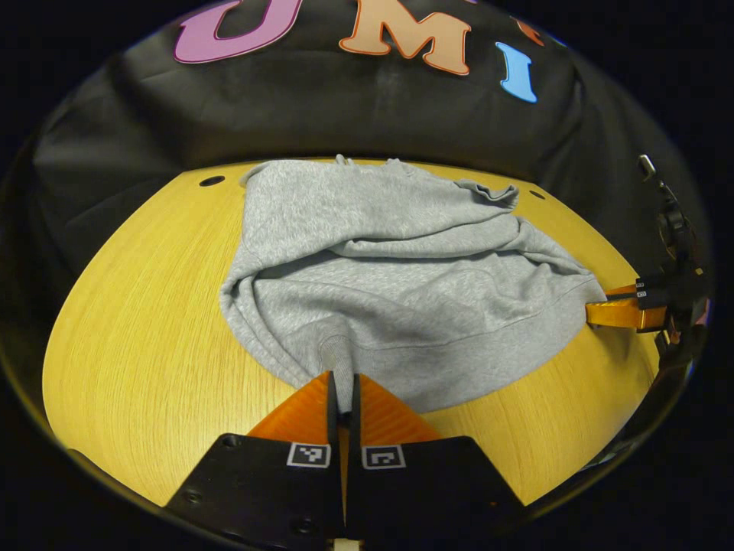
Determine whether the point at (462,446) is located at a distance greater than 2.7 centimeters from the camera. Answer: Yep
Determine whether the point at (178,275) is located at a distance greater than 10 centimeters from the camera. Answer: Yep
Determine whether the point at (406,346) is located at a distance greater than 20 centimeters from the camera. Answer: Nope
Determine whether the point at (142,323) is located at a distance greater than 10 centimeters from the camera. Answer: Yep
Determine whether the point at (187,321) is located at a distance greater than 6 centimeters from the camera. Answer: Yep
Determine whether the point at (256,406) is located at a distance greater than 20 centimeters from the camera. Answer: Nope
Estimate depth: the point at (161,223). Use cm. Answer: Approx. 25.3 centimeters
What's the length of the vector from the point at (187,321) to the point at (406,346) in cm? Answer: Approx. 16.9 centimeters
